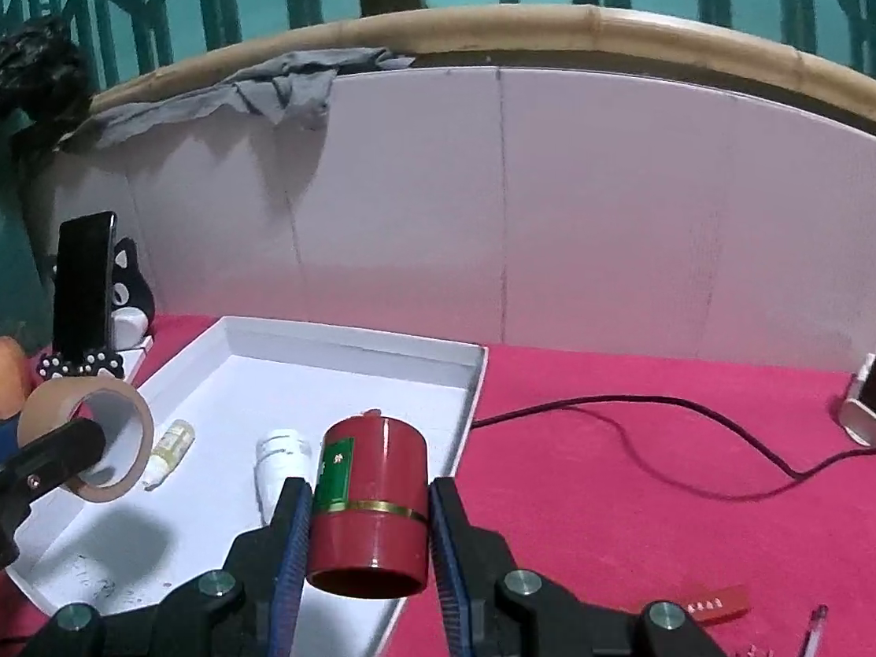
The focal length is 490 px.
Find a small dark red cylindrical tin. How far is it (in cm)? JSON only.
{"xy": [371, 505], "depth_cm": 10.6}
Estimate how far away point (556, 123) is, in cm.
32.4
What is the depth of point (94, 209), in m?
0.497
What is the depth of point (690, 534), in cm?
24.3
